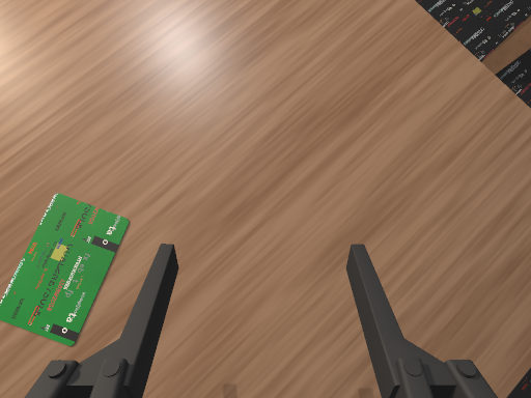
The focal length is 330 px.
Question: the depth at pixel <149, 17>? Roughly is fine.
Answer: I'd say 0.25 m.

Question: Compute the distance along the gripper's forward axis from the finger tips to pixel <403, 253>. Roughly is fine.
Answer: Roughly 0.07 m ahead of the tips.

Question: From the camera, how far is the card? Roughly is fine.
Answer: Roughly 0.22 m from the viewpoint.

